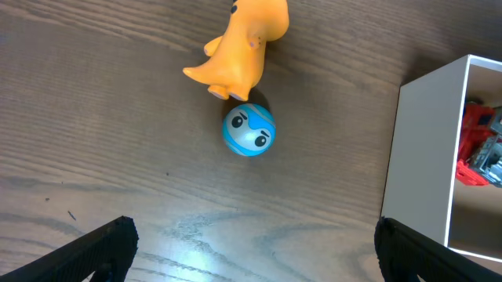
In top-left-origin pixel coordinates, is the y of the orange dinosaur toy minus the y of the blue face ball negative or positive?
negative
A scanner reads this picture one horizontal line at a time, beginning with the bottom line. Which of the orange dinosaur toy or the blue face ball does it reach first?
the blue face ball
